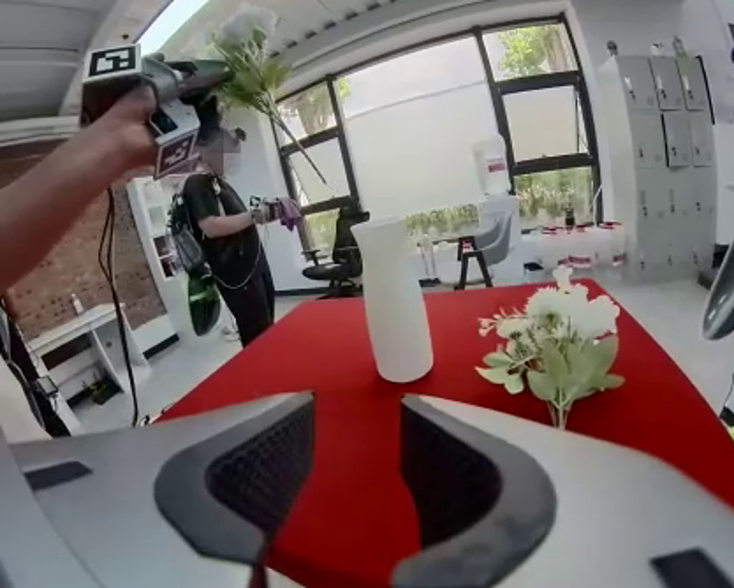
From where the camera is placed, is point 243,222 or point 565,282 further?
point 243,222

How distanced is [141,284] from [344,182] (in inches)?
105.05

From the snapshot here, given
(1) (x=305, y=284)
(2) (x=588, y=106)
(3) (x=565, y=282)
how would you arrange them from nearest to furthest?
(3) (x=565, y=282) < (2) (x=588, y=106) < (1) (x=305, y=284)

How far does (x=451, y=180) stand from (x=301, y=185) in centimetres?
188.4

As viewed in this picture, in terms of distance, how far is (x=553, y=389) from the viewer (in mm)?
236

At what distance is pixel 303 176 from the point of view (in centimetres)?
318.8

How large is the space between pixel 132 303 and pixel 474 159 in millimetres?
3707

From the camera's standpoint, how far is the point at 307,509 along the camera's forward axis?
234 millimetres

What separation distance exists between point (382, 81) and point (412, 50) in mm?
476

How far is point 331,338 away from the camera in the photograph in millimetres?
582

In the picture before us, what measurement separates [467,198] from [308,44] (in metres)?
2.39

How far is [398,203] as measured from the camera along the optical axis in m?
2.93

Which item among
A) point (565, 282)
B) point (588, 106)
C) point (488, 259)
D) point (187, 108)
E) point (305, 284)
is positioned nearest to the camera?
point (187, 108)

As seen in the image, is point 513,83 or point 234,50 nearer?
point 234,50

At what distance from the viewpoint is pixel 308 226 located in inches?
136.47

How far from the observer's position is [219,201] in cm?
118.5

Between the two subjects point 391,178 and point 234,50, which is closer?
point 234,50

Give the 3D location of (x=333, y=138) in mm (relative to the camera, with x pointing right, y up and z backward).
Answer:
(-397, 1848, -2840)

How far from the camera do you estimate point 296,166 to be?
3.16 metres

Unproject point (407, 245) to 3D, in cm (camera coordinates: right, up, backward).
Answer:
(5.5, 6.6, -35.7)

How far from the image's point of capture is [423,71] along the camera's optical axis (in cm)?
222.6

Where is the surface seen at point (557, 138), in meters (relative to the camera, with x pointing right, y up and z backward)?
(1.939, 1.527, -2.092)

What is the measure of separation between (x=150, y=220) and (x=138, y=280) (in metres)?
0.69
